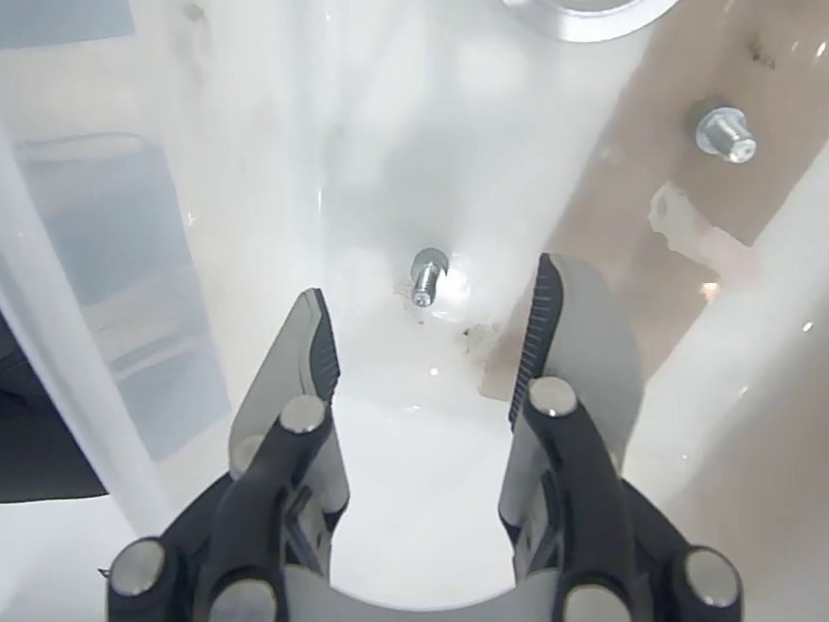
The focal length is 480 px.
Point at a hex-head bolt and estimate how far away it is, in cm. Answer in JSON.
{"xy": [725, 131], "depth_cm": 12.1}
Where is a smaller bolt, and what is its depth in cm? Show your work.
Location: (426, 277)
Edges: (413, 303), (438, 250)
Span in pixels = √((438 − 413)² + (303 − 250)²) = 59 px
Actual span ≈ 2.1 cm
Depth = focal length × actual span ÷ span in pixels = 480 × 2.1 ÷ 59 = 17.1 cm
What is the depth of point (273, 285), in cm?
18.3
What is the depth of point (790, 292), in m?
0.163
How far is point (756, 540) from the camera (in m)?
0.187
